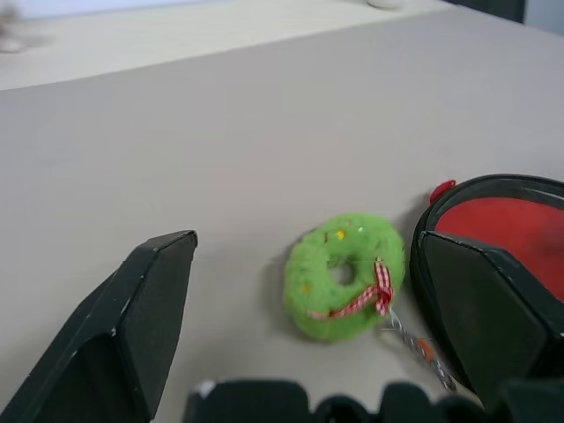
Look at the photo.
> Distance of the green wreath-shaped plush charm @ 343,275 from the lens? (in cm) Roughly is fine. Answer in a sentence.
It's roughly 19 centimeters from the lens.
> Quick sanity check: the spot at 352,291 more than 7 centimeters out from the camera? (yes/no)
Yes
> What is the depth value of the spot at 285,273? (in cm) Roughly is fine. Tell me briefly.
About 18 centimeters.
> What distance is the spot at 545,372 from the camera at? (in cm) Roughly is fine. Answer in a sentence.
Its depth is about 6 centimeters.
> Say the depth of the spot at 502,265. (in cm) Roughly is fine. Answer in a sentence.
The spot at 502,265 sits about 7 centimeters away.
